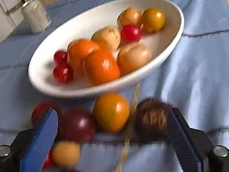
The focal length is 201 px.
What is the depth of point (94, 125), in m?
0.20
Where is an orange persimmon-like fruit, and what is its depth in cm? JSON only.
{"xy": [111, 112], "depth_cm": 19.1}
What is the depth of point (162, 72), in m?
0.25
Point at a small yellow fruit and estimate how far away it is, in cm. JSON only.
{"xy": [66, 153], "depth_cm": 17.9}
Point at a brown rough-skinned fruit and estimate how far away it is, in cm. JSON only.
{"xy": [152, 120], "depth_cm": 17.6}
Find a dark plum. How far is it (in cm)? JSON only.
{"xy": [77, 125], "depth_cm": 19.0}
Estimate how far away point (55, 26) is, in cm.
53.5
